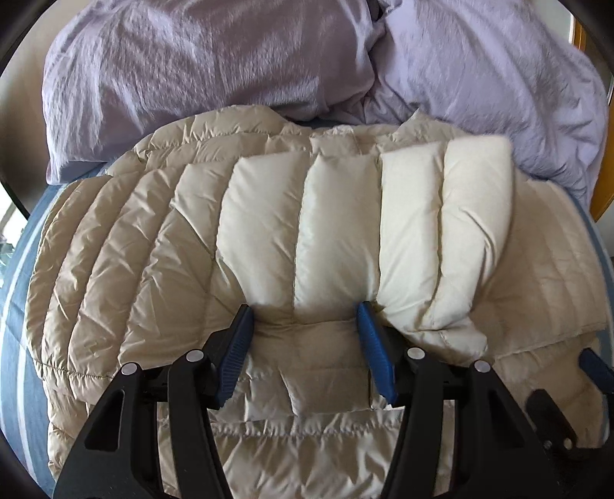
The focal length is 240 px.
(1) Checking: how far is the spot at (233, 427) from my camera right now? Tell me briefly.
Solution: 7.8 cm.
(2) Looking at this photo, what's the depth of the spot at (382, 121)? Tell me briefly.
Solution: Its depth is about 25.7 cm.
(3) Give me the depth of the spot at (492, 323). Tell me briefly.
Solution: I'd say 9.7 cm.
